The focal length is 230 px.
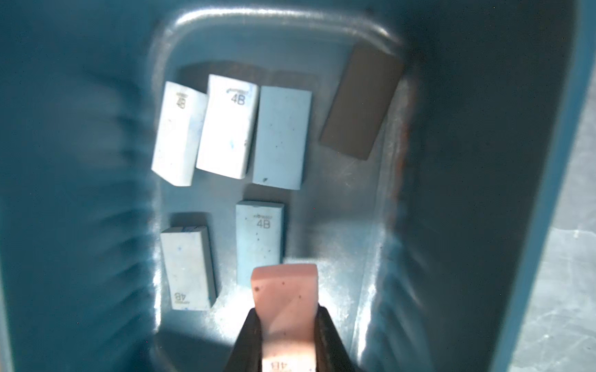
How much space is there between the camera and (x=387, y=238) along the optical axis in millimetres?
123

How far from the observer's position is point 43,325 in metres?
0.088

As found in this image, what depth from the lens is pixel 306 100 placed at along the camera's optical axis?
0.356 ft

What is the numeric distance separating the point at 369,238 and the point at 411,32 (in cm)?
9.2

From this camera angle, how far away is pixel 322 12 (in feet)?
0.352

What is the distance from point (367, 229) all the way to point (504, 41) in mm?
86

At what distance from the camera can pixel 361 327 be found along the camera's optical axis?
13.4 cm

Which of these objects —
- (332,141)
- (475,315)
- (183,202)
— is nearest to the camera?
(475,315)

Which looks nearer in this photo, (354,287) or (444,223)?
(444,223)

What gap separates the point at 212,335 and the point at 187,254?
0.185 ft

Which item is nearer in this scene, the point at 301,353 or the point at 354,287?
the point at 301,353

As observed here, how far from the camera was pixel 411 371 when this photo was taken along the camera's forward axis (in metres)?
0.101

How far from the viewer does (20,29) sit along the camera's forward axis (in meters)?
0.071

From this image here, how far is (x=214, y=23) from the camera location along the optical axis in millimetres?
113

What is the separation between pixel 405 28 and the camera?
0.102m

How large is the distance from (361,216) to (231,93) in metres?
0.087

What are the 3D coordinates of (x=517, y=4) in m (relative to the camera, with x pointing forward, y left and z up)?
(0.062, -0.057, 0.044)

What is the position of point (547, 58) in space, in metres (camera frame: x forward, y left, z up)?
(0.057, -0.059, 0.028)

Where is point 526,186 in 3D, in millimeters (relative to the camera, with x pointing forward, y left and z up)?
(60, -57, 0)

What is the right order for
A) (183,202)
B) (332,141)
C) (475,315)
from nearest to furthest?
(475,315) → (332,141) → (183,202)

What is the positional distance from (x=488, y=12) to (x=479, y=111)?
1.02 inches

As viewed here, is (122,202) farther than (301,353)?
Yes

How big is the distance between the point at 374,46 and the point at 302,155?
5.6 cm
